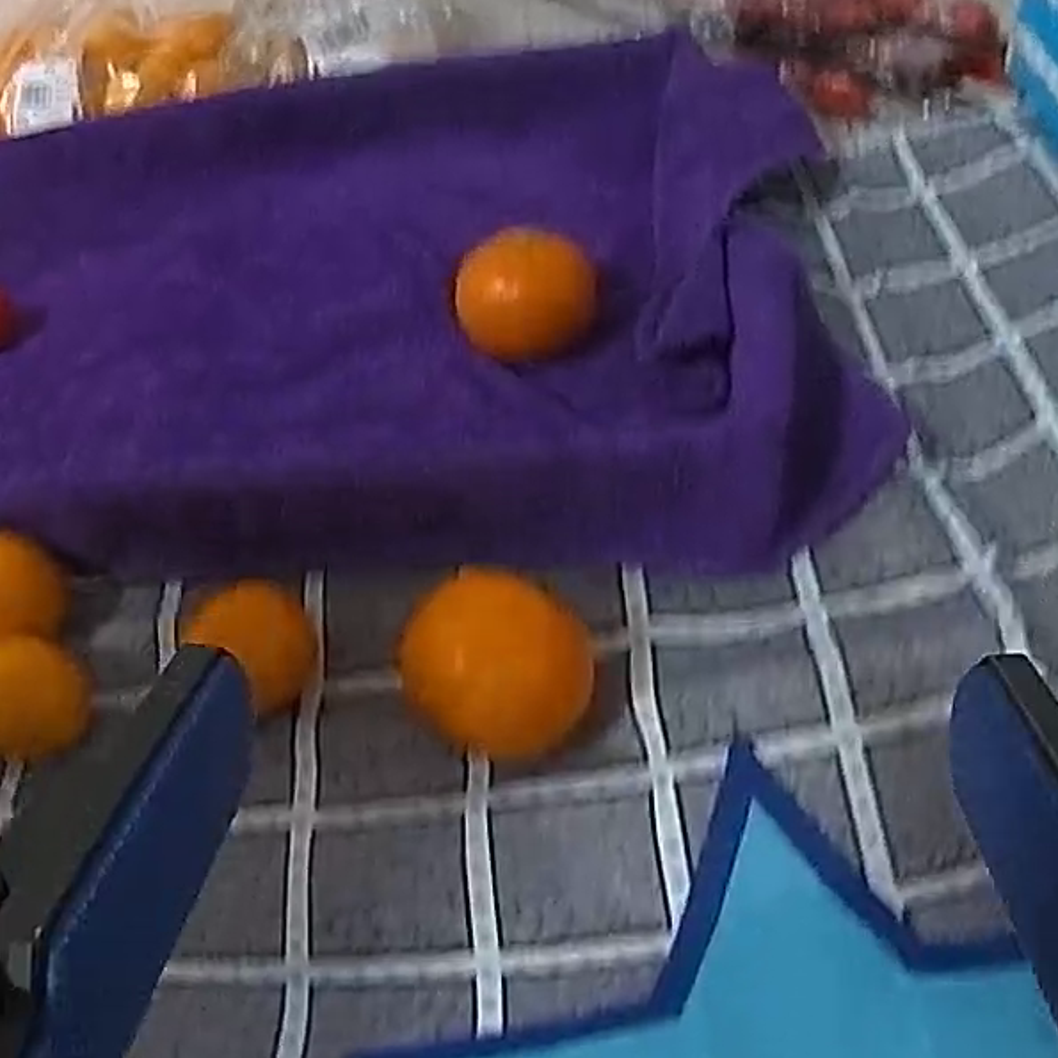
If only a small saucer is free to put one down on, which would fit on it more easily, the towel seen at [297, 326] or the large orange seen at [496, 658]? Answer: The large orange.
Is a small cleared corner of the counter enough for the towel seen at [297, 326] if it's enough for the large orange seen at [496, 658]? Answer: No.
